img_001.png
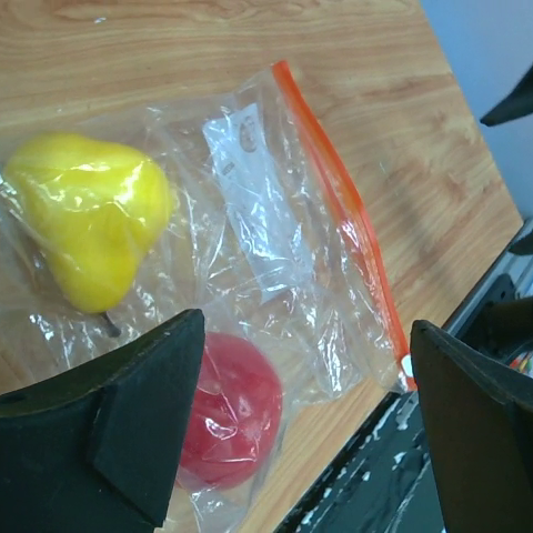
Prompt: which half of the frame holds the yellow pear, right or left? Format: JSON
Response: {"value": "left"}

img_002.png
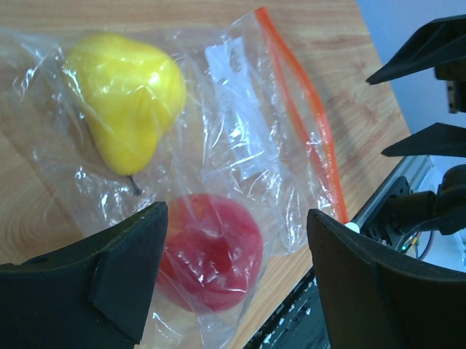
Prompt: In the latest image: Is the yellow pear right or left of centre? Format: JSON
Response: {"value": "left"}

